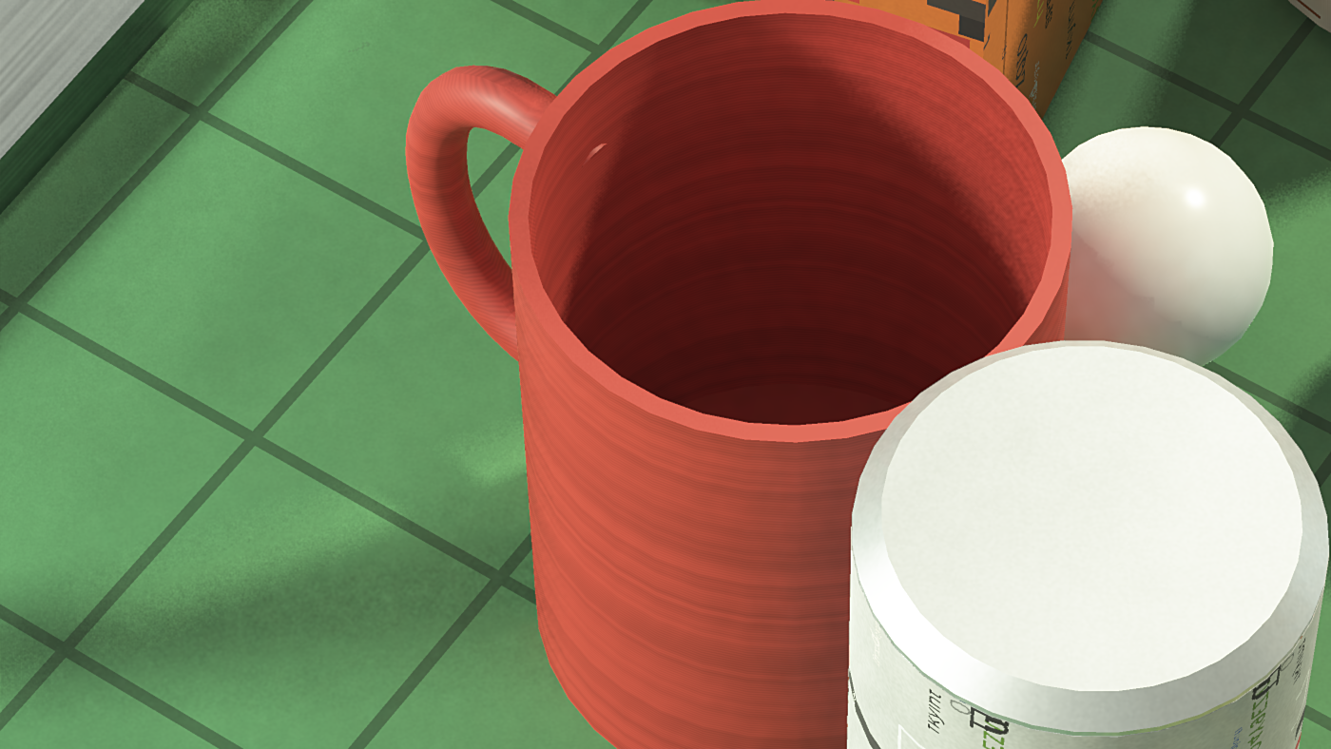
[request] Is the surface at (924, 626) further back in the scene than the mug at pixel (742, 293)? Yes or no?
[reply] no
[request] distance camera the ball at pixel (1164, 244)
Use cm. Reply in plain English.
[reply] The camera's distance to the ball at pixel (1164, 244) comes out to 81.1cm.
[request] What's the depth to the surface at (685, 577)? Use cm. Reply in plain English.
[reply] From the lens, the surface at (685, 577) is about 74.7cm away.
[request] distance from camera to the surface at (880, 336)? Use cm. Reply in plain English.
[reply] The estimated depth of the surface at (880, 336) from the camera is 82.2cm.
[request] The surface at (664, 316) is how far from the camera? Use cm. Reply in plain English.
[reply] The surface at (664, 316) appears at a camera distance of 81.4cm.
